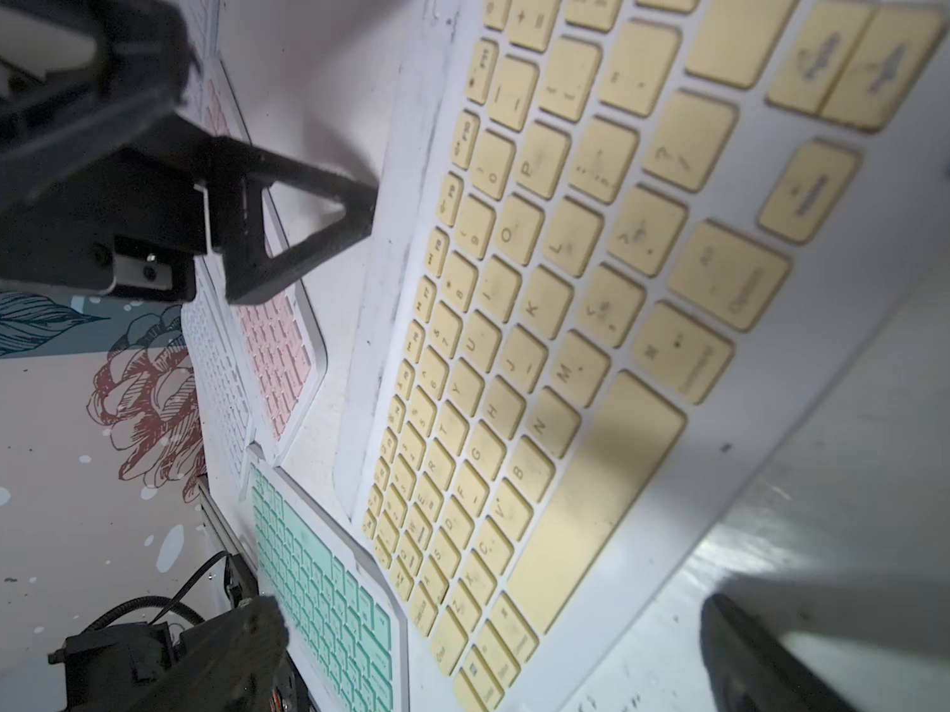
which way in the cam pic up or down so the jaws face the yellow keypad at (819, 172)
up
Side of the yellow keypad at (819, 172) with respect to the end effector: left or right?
right
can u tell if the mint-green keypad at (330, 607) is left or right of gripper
left
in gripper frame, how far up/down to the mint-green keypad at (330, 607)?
down by 6.1 inches
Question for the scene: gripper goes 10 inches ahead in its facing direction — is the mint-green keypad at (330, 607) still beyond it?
no
